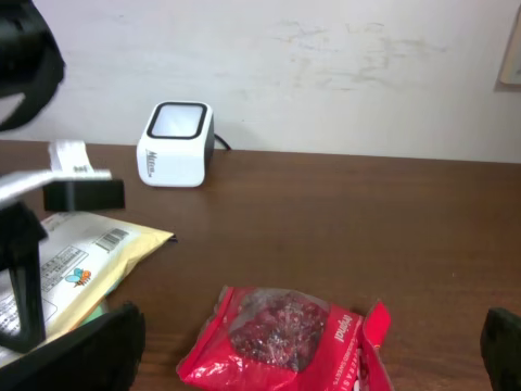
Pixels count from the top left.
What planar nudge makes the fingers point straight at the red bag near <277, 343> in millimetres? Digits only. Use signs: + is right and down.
-25, 126
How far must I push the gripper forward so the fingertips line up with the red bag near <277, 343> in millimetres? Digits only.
108
